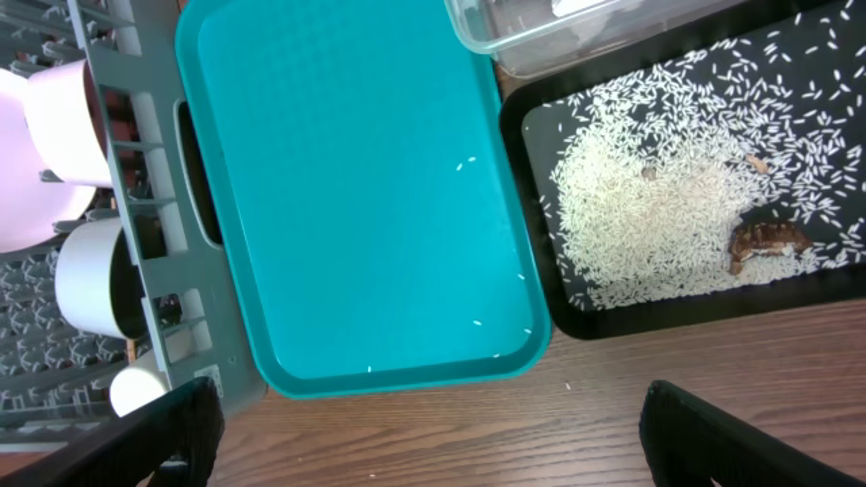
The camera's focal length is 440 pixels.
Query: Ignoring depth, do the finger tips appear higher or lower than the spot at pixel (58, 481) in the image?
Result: higher
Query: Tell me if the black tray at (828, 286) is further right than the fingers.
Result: yes
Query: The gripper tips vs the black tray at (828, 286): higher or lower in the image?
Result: lower
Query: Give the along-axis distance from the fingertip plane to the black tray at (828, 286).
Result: ~172 mm
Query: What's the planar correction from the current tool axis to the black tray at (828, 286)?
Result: right 255 mm; down 70 mm
